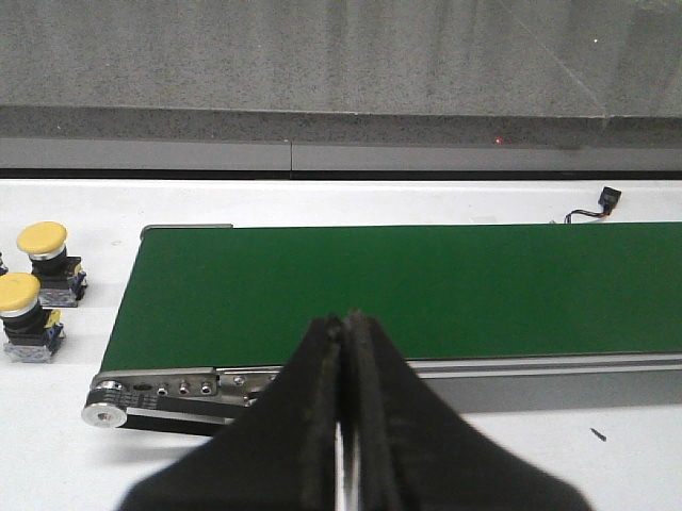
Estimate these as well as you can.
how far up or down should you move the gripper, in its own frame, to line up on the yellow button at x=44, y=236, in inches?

down: 3.3

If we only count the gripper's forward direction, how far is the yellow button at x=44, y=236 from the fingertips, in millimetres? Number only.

317

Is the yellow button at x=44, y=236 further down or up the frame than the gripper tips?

up

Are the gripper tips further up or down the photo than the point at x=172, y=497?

up

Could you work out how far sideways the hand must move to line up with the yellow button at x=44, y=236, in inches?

left: 9.5

